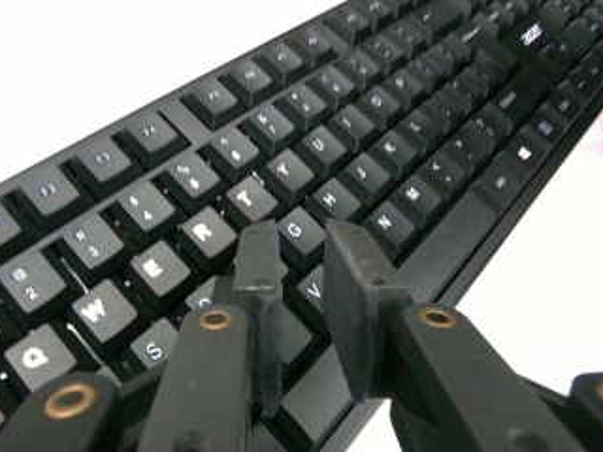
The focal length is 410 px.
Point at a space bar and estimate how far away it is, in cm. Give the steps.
Location: (426, 270)
Opposite edges: (431, 234), (464, 263)
Size in the image = √((464 − 431)² + (263 − 234)²) = 44 px
True size ≈ 1.5 cm
Depth = focal length × true size / size in the image = 410 × 1.5 / 44 = 14.0 cm
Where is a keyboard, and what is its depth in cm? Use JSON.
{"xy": [398, 119], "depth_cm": 17.2}
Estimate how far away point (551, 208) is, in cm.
19.1
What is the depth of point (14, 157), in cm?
15.0
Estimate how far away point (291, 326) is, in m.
0.120
